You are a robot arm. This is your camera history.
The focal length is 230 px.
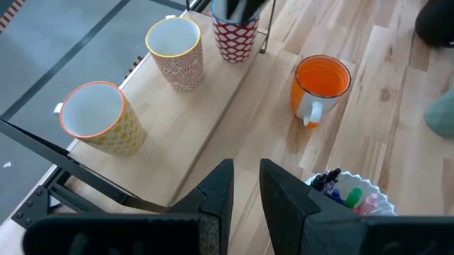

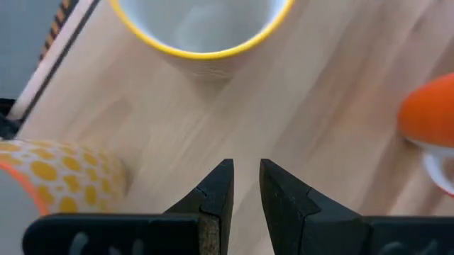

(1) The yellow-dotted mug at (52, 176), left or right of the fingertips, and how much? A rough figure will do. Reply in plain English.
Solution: The off-center distance of the yellow-dotted mug at (52, 176) from the gripper centerline is 9cm left.
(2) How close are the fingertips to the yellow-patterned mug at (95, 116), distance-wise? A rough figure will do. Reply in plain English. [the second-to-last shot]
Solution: The separation between the fingertips and the yellow-patterned mug at (95, 116) measures 29cm.
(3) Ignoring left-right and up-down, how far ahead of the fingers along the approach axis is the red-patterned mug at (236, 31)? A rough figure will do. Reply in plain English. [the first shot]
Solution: Counting only the direction the gripper points, the red-patterned mug at (236, 31) is ahead of the jaw tips by 31cm.
